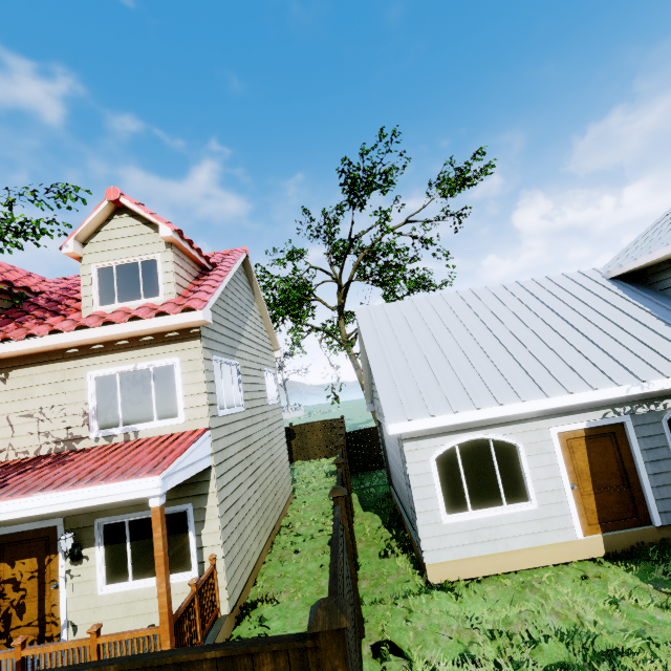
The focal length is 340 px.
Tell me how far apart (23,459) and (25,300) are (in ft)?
15.3

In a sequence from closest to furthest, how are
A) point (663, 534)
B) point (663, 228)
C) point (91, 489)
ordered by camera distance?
point (91, 489)
point (663, 534)
point (663, 228)

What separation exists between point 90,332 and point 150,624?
19.1 ft

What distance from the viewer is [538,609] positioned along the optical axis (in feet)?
18.6

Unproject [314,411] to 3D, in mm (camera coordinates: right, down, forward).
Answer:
(-5077, 17955, 79250)

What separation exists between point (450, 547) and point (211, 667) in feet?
18.1

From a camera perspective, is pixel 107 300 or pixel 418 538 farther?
pixel 107 300

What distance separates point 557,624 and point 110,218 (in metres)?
11.8

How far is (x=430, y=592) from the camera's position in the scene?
6.65 m

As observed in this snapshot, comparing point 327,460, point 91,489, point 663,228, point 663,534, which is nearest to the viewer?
point 91,489

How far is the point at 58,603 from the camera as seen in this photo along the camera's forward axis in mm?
6582

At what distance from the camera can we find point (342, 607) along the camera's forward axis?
2881 mm

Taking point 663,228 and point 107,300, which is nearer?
point 107,300

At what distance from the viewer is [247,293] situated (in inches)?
478

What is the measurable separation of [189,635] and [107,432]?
13.3ft

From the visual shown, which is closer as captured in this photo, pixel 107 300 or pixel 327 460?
pixel 107 300

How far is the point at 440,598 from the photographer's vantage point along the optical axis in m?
6.46

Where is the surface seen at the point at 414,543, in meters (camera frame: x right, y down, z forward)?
(1.89, 4.96, 8.00)

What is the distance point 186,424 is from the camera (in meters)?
7.03

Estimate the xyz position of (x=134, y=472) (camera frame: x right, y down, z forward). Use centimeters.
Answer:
(-307, 209, 513)

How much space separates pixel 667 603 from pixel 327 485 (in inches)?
461

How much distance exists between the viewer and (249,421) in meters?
9.74

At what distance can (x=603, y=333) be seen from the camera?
8195 mm
